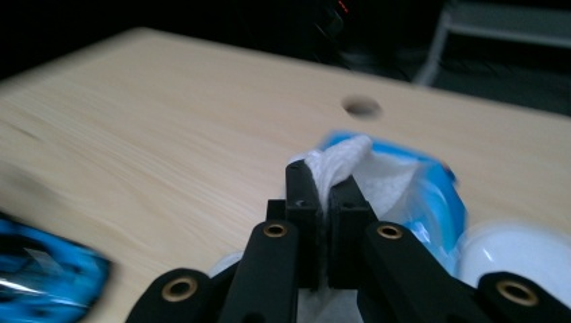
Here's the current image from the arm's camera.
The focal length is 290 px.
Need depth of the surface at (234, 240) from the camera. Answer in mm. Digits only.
266
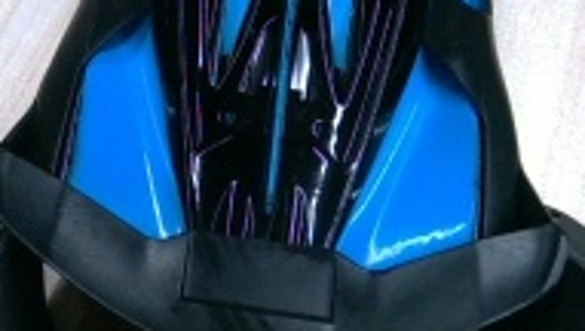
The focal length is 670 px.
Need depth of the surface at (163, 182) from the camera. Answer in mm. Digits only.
80
